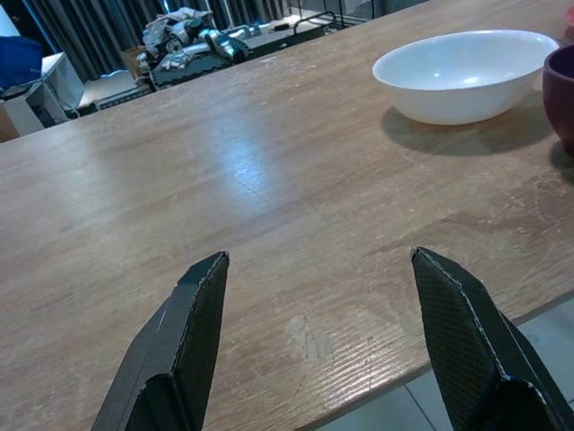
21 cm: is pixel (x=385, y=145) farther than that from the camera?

yep

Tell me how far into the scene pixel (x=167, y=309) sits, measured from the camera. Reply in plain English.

It's 8.0 cm away.

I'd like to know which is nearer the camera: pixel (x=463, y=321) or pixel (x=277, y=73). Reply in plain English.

I'd say pixel (x=463, y=321).

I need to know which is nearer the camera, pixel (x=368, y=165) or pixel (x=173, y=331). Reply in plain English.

Pixel (x=173, y=331).

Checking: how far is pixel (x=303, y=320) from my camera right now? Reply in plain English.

The depth is 22.2 cm.

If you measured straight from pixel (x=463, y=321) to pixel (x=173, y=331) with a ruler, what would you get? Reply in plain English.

roughly 6.0 cm

